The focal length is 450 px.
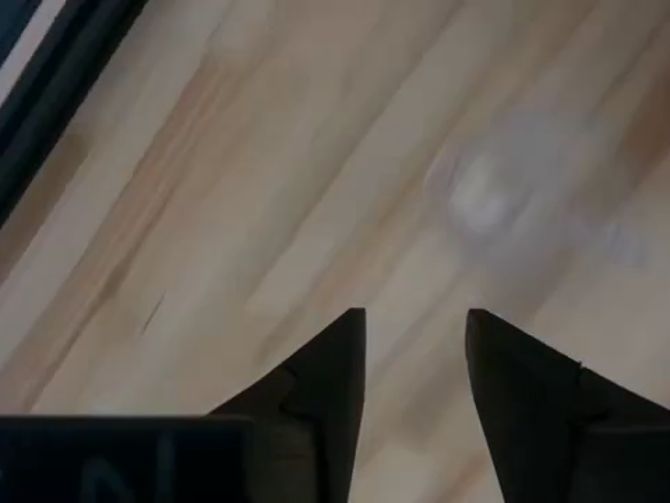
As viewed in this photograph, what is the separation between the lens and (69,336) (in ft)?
0.91

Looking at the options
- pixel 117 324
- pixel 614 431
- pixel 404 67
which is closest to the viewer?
pixel 614 431

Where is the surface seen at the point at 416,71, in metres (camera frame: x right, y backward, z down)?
(0.045, -0.244, -0.098)

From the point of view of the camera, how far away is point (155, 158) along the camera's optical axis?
0.848 ft

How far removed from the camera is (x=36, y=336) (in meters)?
0.28

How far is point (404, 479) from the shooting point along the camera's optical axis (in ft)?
0.93

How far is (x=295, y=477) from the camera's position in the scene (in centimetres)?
5.0

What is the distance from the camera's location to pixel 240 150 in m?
0.26

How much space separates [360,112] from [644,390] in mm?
246

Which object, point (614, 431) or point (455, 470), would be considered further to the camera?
point (455, 470)

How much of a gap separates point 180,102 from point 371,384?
193 mm

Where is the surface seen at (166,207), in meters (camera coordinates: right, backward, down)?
(-0.093, -0.262, -0.024)

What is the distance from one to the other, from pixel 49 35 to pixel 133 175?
0.07 meters

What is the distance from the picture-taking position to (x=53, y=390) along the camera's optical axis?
11.13 inches

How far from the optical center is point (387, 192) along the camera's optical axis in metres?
0.26

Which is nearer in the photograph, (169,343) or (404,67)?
(404,67)

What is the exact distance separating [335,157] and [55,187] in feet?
0.51

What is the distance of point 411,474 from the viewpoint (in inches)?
11.08

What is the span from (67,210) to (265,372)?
0.469ft

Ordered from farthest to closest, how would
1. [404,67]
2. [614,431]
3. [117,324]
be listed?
1. [117,324]
2. [404,67]
3. [614,431]

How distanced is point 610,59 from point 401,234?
0.500 ft

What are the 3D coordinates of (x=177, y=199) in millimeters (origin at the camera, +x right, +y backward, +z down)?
(-86, -261, -29)

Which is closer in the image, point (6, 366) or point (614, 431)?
point (614, 431)
